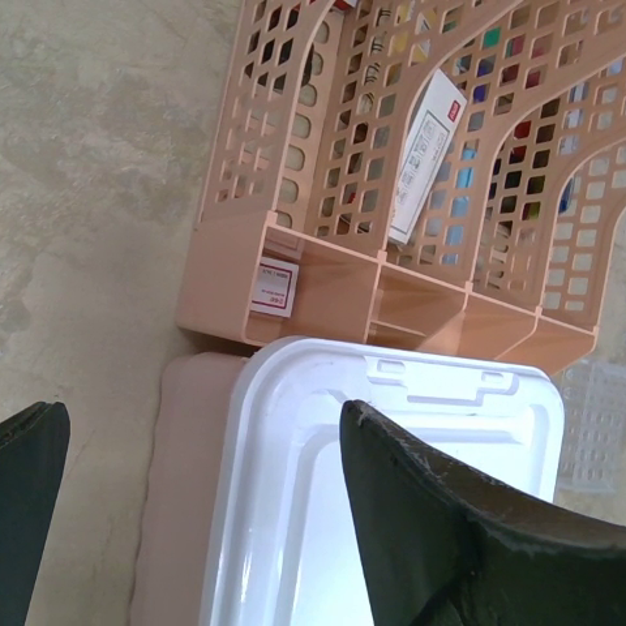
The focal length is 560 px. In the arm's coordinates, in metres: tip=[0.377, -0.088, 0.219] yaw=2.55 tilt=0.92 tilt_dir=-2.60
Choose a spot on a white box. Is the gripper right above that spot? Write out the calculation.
White box: at (440, 111)
Going straight down, the gripper lands at: (46, 351)
Gap right in the image ≈ 0.244 m
Gap up in the image ≈ 0.160 m
Image right, in the arm's axes = (cos(yaw), sin(yaw)) = (cos(2.55), sin(2.55)) = (-0.830, 0.558)
Image up, in the arm's axes = (-sin(yaw), cos(yaw)) = (-0.558, -0.830)
Move = gap right × image right + gap up × image up = 0.244 × (-0.830, 0.558) + 0.160 × (-0.558, -0.830) = (-0.292, 0.003) m
Goal = tip + move = (0.377, -0.088) + (-0.292, 0.003) = (0.085, -0.085) m
Distance to move = √((-0.292)² + 0.003²) = 0.292 m
Lined up (within 0.02 m)? 0.292 ≥ 0.02, so no
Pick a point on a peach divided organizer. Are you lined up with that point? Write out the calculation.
Peach divided organizer: at (620, 90)
Going straight down, the gripper lands at: (46, 351)
Gap right in the image ≈ 0.359 m
Gap up in the image ≈ 0.178 m
Image right, in the arm's axes = (cos(yaw), sin(yaw)) = (cos(2.55), sin(2.55)) = (-0.830, 0.558)
Image up, in the arm's axes = (-sin(yaw), cos(yaw)) = (-0.558, -0.830)
Move = gap right × image right + gap up × image up = 0.359 × (-0.830, 0.558) + 0.178 × (-0.558, -0.830) = (-0.397, 0.053) m
Goal = tip + move = (0.377, -0.088) + (-0.397, 0.053) = (-0.020, -0.035) m
Distance to move = √((-0.397)² + 0.053²) = 0.401 m
Lined up (within 0.02 m)? 0.401 ≥ 0.02, so no
